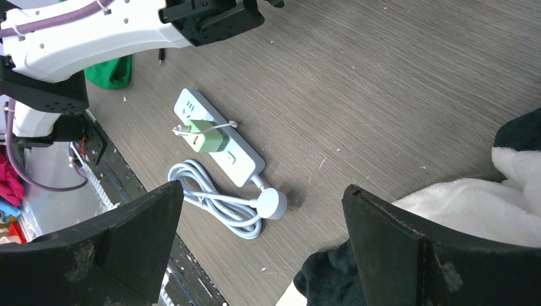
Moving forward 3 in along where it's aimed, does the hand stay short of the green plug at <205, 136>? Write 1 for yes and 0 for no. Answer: 1
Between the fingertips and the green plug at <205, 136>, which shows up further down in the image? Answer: The fingertips.
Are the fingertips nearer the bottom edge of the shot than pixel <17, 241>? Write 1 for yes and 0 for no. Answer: 0.
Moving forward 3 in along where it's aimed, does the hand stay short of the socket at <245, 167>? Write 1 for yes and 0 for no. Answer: 1
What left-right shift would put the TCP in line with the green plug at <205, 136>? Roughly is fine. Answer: Left 3 in.
